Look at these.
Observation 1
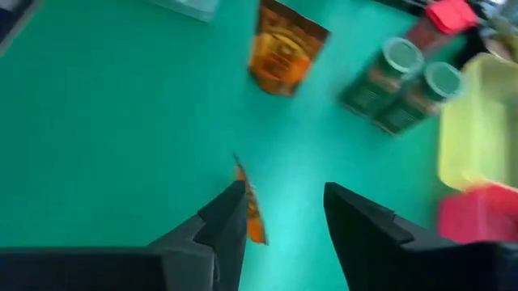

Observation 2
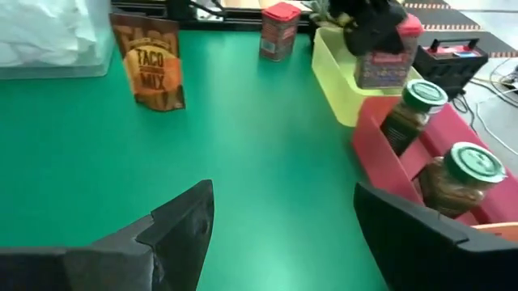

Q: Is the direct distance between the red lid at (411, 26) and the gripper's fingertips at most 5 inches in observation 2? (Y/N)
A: N
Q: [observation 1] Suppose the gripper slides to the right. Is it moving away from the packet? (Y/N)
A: N
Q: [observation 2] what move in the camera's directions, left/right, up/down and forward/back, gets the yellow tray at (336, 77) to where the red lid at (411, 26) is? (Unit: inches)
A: 2.6 inches to the right; 1.5 inches up; 3.4 inches back
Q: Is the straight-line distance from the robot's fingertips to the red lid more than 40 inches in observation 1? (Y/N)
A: N
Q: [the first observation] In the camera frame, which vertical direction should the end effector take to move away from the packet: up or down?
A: down
